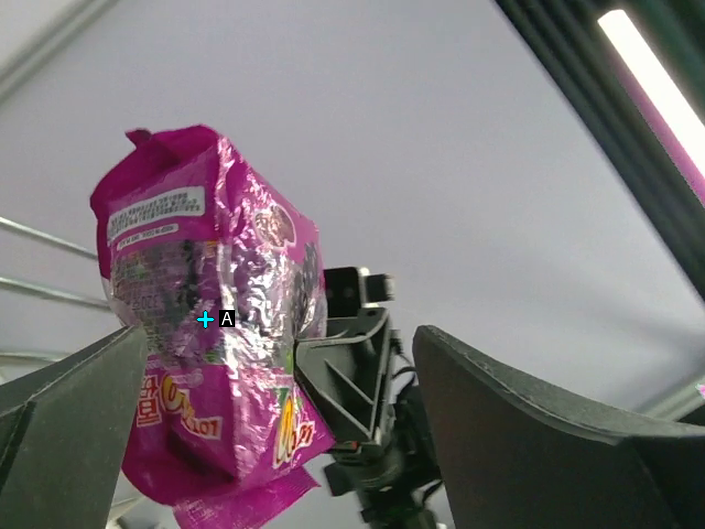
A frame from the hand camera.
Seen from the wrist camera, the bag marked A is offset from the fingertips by 30 mm left.
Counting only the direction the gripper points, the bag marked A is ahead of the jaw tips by 20 mm.
